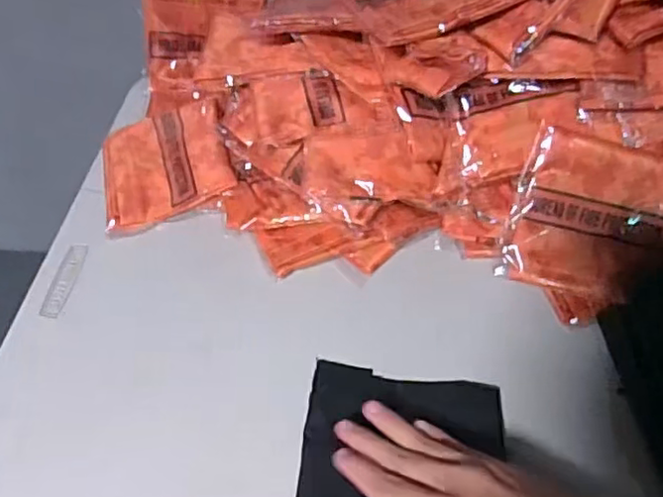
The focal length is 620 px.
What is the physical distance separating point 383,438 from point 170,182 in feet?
1.01

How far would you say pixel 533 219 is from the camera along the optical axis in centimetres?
50.2

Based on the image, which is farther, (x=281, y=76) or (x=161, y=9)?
(x=161, y=9)

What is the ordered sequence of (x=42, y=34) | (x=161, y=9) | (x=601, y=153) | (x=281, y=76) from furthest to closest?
(x=42, y=34)
(x=161, y=9)
(x=281, y=76)
(x=601, y=153)

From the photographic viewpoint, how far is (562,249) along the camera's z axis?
503 mm

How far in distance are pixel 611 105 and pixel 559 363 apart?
8.10 inches

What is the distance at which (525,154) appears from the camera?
497 mm

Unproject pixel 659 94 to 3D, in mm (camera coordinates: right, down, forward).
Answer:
(255, -120, 492)

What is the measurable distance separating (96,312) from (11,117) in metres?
0.56

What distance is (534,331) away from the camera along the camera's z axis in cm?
51.0

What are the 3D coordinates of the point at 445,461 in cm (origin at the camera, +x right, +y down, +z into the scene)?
(6.6, 12.3, 36.2)

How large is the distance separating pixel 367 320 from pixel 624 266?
213mm

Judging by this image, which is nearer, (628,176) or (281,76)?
(628,176)

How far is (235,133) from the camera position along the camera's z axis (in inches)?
21.98

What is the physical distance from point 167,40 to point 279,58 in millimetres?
169

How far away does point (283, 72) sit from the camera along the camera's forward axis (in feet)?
1.81

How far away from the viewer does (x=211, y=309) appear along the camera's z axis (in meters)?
0.54

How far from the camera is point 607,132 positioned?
0.51 meters

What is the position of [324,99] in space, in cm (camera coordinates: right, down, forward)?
(-0.6, -12.7, 53.1)

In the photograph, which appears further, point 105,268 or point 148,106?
point 148,106

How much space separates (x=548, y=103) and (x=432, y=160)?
0.10 metres

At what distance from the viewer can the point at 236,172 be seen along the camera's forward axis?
1.832ft

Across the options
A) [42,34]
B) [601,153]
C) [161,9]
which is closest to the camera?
[601,153]
